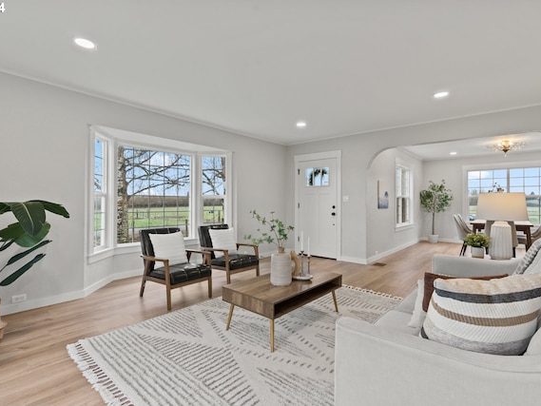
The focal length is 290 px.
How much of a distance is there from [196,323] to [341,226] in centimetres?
370

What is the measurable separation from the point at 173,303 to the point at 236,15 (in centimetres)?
291

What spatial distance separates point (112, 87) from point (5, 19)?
1215 mm

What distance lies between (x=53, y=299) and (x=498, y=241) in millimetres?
4783

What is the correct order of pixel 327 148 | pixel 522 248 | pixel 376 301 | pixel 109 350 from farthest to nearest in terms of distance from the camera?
pixel 522 248, pixel 327 148, pixel 376 301, pixel 109 350

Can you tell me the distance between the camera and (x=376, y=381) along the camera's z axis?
1.14m

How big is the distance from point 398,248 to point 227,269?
490 cm

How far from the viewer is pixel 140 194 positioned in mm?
4554

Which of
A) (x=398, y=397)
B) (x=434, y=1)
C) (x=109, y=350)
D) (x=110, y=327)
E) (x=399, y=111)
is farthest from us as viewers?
(x=399, y=111)

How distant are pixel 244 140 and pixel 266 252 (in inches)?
93.8

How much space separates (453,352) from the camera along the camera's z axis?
1.04 m

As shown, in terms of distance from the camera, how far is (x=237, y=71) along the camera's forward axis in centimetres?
286

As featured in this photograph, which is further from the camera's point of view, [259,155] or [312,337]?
[259,155]

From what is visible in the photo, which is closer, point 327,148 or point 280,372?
point 280,372

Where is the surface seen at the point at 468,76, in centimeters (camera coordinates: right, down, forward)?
(203, -130, 297)

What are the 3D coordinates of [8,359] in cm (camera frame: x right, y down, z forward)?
(-197, 118, 211)

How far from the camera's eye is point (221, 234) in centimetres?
424

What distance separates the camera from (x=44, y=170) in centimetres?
312

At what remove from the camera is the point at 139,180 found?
4546 millimetres

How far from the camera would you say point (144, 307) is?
10.3ft

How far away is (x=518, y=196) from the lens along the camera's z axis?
8.83 feet

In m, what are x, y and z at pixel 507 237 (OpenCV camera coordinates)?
(2.35, 0.34, 2.87)

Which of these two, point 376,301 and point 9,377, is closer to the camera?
point 9,377
